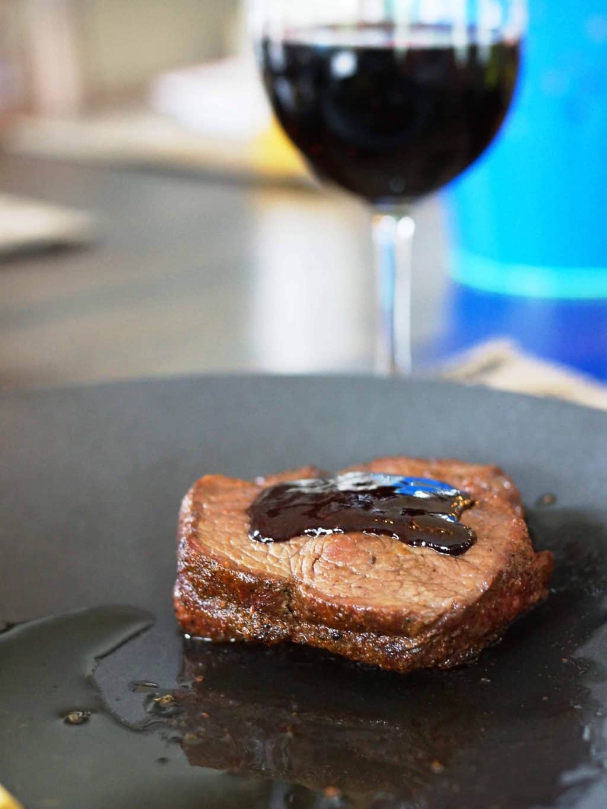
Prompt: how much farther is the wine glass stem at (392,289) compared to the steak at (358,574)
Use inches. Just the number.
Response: 6.6

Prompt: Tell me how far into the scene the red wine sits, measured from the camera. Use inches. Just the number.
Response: 19.3

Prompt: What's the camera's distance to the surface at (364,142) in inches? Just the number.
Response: 19.8

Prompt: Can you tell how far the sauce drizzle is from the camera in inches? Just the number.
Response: 14.7

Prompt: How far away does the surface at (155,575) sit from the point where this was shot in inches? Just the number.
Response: 15.6

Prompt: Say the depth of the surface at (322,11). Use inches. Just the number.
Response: 19.5

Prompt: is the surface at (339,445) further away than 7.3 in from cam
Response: yep

